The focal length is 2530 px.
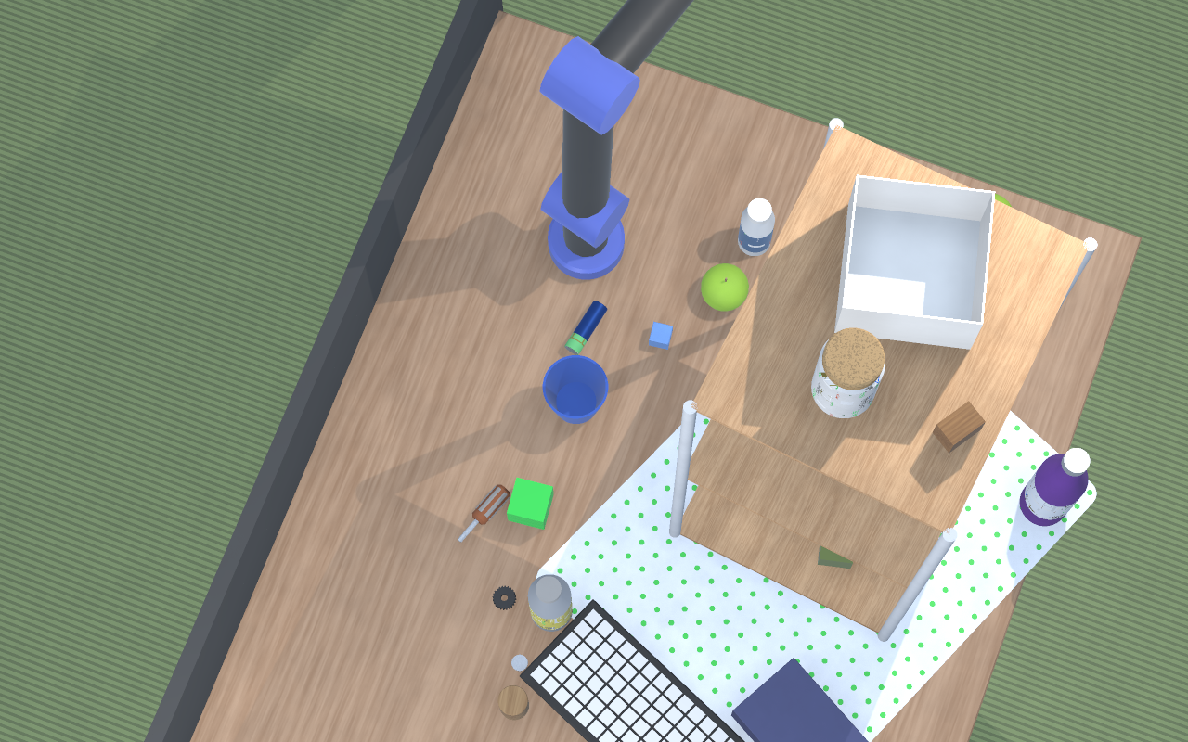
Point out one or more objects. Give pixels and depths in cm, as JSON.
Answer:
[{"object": "coin", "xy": [519, 662], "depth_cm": 308.0}, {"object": "bottle", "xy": [1055, 487], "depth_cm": 296.9}]

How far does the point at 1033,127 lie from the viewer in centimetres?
392.2

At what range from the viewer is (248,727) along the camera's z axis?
3.064 metres

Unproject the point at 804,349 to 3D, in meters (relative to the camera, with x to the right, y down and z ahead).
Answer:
(0.211, -0.022, 2.532)

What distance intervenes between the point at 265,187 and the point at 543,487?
1.020 metres

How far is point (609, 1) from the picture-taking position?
3982mm

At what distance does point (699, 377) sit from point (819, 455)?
0.681 m

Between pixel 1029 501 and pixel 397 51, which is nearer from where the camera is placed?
pixel 1029 501

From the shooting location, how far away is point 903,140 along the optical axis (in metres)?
3.918

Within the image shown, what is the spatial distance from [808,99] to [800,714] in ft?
4.089

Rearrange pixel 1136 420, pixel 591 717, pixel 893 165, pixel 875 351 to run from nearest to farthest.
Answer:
1. pixel 875 351
2. pixel 893 165
3. pixel 591 717
4. pixel 1136 420

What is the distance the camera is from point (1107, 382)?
3.815m

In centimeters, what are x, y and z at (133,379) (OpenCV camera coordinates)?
(-69.8, 1.3, 382.6)

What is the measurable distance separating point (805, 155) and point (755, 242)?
0.163 m

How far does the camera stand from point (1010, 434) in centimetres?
315.2

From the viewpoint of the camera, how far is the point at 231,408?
3814 millimetres

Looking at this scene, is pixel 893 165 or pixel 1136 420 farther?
pixel 1136 420

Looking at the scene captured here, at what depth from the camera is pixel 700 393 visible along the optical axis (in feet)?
8.270
